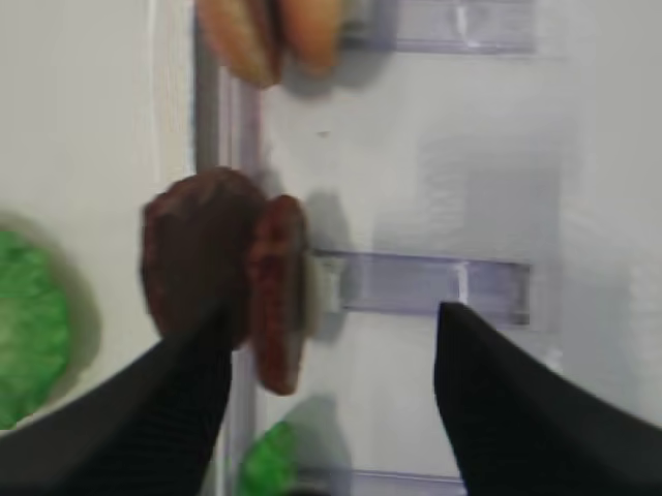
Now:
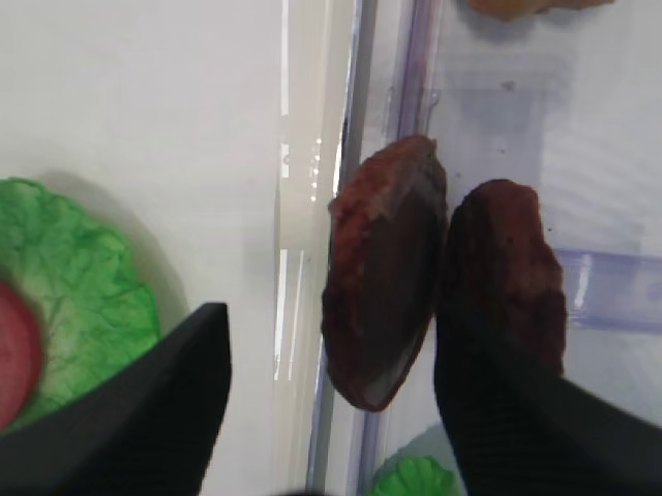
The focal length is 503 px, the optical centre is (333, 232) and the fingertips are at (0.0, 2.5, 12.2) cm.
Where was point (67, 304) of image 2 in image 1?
[3, 304]
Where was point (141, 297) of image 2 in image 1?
[55, 297]
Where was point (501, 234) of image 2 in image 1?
[260, 223]
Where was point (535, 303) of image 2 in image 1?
[263, 263]
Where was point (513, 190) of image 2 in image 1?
[281, 197]
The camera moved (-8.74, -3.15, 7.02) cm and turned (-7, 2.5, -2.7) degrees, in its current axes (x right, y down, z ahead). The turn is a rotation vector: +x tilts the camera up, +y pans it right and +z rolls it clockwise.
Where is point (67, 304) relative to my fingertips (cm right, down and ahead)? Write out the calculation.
Same point in image 1: (3, 304)
Lens distortion: small
With the camera's turn undone = (3, 304) rotated by (7, -2.5, 2.7) degrees = (-28, 227)
Disparity in x = -28 - 67 = -95 px
Pixels from centre = -28 - 333 = -361 px
Depth = (focal length × move right - pixels from centre × move ahead) / disparity = (503 × (-8.74) - (-361) × 7.02) / (-95) = (-4396.22 - (-2534.22)) / (-95) = -1862 / (-95) = 19.6 cm
Right of the camera = (x - centre x) × depth / focal length = (67 - 333) × 19.6 / 503 = -10.4 cm
Down from the camera = (y - centre y) × depth / focal length = (304 - 232) × 19.6 / 503 = 2.8 cm
From the fingertips = (right, down, depth) - fingertips = (-10.4, 2.8, 19.6) - (0.0, 2.5, 12.2) = (-10.4, 0.3, 7.4) cm
Would closing now pinch that exact spot? no
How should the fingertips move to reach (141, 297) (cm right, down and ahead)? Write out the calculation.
Same point in image 1: (55, 297)
Lens distortion: small
With the camera's turn undone = (55, 297) rotated by (7, -2.5, 2.7) degrees = (26, 222)
Disparity in x = 26 - 141 = -115 px
Pixels from centre = 26 - 333 = -307 px
Depth = (focal length × move right - pixels from centre × move ahead) / disparity = (503 × (-8.74) - (-307) × 7.02) / (-115) = (-4396.22 - (-2155.14)) / (-115) = -2241.08 / (-115) = 19.5 cm
Right of the camera = (x - centre x) × depth / focal length = (141 - 333) × 19.5 / 503 = -7.4 cm
Down from the camera = (y - centre y) × depth / focal length = (297 - 232) × 19.5 / 503 = 2.5 cm
From the fingertips = (right, down, depth) - fingertips = (-7.4, 2.5, 19.5) - (0.0, 2.5, 12.2) = (-7.4, 0.0, 7.3) cm
Would closing now pinch that exact spot? no
